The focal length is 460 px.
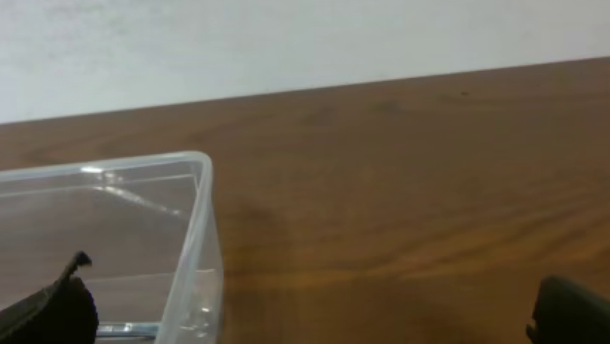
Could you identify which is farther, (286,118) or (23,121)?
(23,121)

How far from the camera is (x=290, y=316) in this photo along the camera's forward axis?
31.0 centimetres

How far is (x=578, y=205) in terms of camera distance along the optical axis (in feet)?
1.198

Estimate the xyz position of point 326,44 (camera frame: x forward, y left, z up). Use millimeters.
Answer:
(576, -27, 162)

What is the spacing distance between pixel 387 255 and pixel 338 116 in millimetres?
234

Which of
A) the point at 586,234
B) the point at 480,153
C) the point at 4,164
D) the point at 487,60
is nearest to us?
the point at 586,234

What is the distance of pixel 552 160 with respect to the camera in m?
0.420

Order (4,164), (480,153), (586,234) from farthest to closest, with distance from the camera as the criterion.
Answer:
(4,164)
(480,153)
(586,234)

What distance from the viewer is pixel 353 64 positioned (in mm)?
594

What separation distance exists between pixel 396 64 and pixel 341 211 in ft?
0.923

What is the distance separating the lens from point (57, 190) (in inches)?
12.07

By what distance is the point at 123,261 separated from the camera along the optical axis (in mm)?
353

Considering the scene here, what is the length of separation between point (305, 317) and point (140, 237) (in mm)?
132

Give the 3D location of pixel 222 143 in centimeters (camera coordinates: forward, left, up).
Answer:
(51.3, 9.1, 3.2)

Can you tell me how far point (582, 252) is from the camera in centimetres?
32.4

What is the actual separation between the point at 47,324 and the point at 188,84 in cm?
54.9

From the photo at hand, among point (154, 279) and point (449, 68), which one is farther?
point (449, 68)

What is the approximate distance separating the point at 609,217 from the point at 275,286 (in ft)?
0.853

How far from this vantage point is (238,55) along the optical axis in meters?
0.581

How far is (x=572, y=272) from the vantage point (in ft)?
1.021

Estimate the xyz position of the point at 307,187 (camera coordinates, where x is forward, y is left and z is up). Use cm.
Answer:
(42.9, -0.3, -1.4)

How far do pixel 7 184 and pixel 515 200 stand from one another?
0.380 meters

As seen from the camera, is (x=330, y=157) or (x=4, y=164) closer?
(x=330, y=157)
